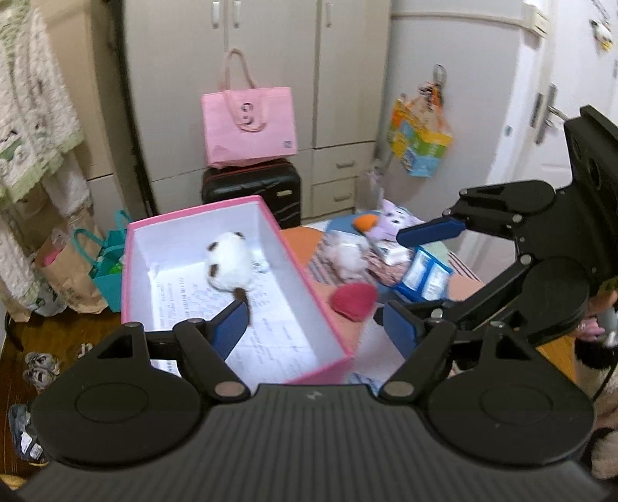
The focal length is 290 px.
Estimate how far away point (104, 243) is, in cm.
92.3
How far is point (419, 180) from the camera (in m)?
1.135
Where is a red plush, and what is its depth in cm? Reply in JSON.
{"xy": [352, 300], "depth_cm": 38.5}
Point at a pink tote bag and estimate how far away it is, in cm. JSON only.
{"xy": [250, 126], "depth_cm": 92.2}
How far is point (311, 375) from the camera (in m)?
0.223
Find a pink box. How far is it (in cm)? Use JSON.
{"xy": [166, 290], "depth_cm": 40.7}
